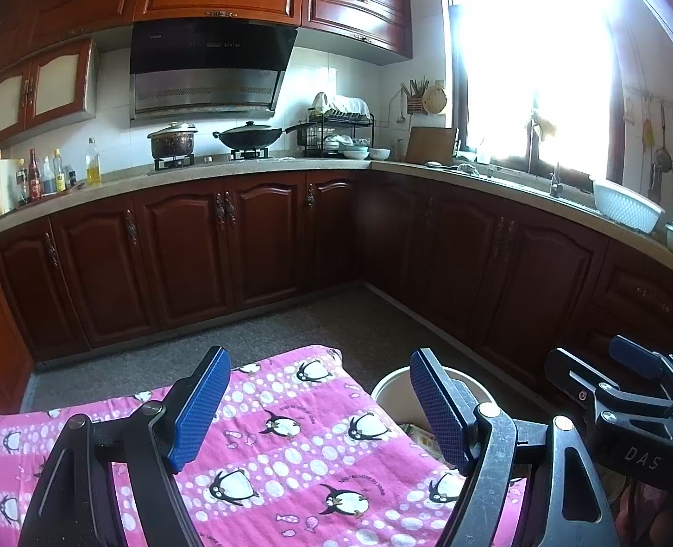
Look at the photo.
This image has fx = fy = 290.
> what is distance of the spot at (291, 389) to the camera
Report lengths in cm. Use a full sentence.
The z-distance from the camera to the spot at (291, 389) is 40.3cm.
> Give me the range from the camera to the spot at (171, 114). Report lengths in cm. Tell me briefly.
The spot at (171, 114) appears at a camera distance of 123.6cm.
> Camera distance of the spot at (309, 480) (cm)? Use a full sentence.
As far as I can tell, the spot at (309, 480) is 26.9cm from the camera.
